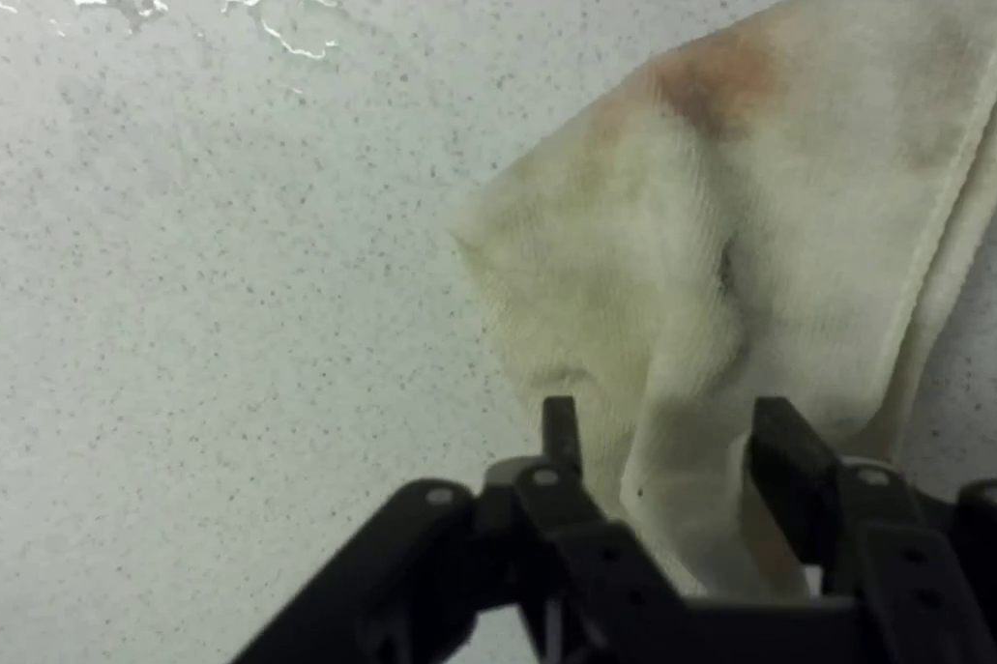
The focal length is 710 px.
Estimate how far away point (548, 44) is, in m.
0.22
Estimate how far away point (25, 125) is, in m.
0.26
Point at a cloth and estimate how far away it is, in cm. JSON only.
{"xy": [718, 247], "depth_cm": 19.8}
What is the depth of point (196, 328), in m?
0.27
